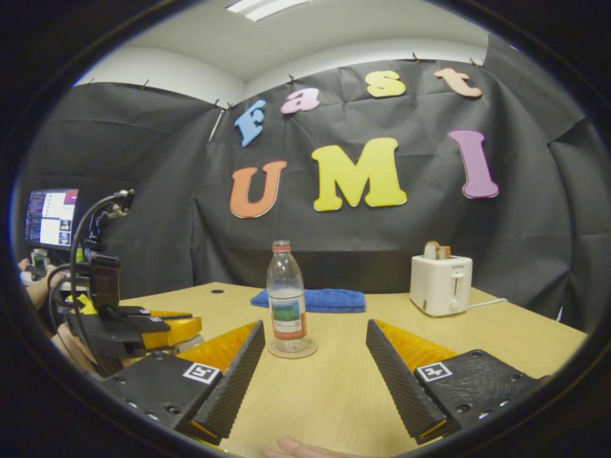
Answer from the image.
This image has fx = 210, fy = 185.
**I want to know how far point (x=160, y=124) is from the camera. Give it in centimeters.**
Point (x=160, y=124) appears at a camera distance of 99.5 cm.

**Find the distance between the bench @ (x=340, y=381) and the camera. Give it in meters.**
The depth of the bench @ (x=340, y=381) is 0.215 m.

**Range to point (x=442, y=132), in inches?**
The range from the camera to point (x=442, y=132) is 22.7 in.

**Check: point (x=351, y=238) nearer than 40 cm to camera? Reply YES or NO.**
NO

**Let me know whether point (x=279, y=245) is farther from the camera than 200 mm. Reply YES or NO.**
YES

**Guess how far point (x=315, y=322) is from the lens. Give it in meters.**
The estimated depth of point (x=315, y=322) from the camera is 0.476 m.

